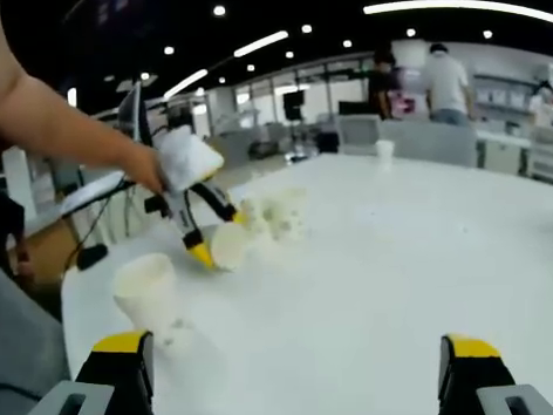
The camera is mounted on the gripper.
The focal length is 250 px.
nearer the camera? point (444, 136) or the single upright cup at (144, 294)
It's the single upright cup at (144, 294).
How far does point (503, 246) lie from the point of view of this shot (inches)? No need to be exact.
Roughly 12 inches.
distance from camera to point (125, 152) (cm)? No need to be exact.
Approximately 31 centimeters.
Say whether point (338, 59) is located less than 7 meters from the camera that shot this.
Yes
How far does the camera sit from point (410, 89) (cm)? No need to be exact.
Roughly 240 centimeters.
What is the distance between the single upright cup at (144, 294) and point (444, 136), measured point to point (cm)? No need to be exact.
That's roughly 111 centimeters.
